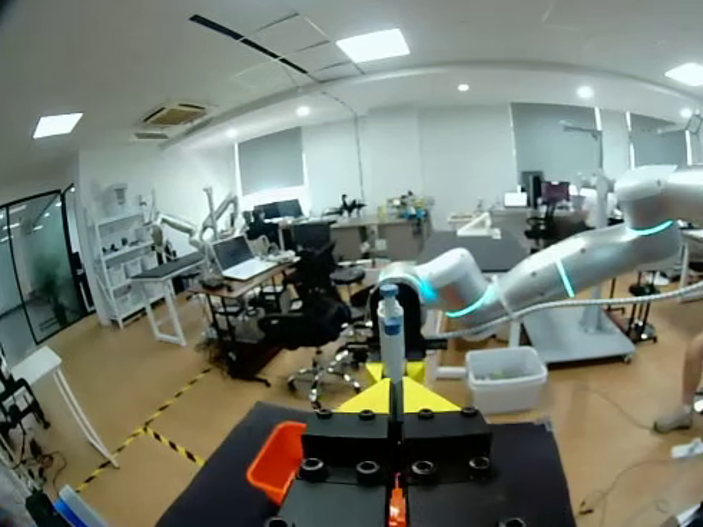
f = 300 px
From the viewpoint of this photo, the spot at (x=330, y=121) is 5.1 m away.
Depth-wise, of the spot at (x=435, y=119) and the spot at (x=248, y=179), the nearer is the spot at (x=435, y=119).
The distance from the camera to the spot at (x=370, y=251) is 4.0 m.
The spot at (x=181, y=241) lies at roughly 4.8 m from the camera.
The camera's distance to the spot at (x=294, y=361) comes out to 2.3 m.
The range from the camera to the spot at (x=163, y=247) is 2.5 m.
